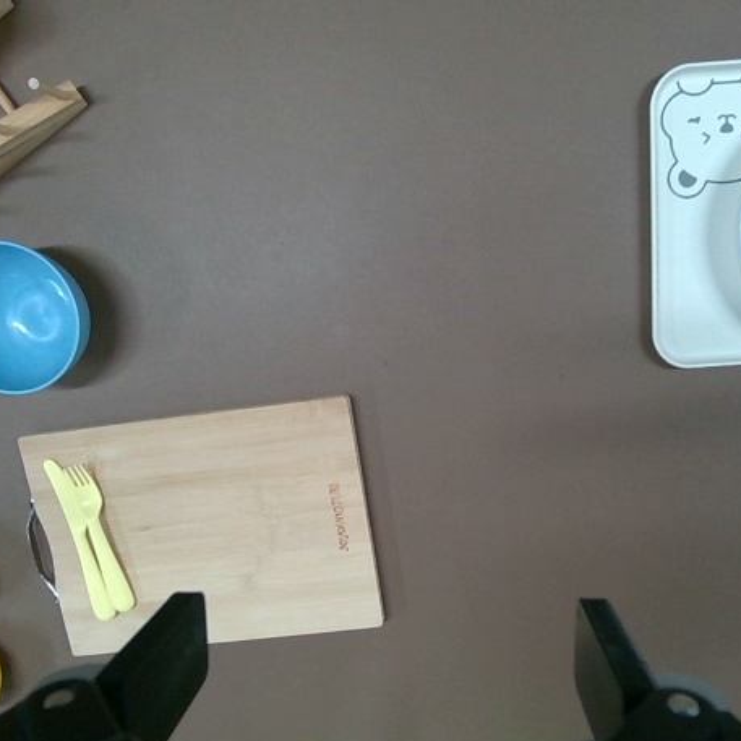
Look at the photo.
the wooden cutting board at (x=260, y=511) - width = 323 millimeters
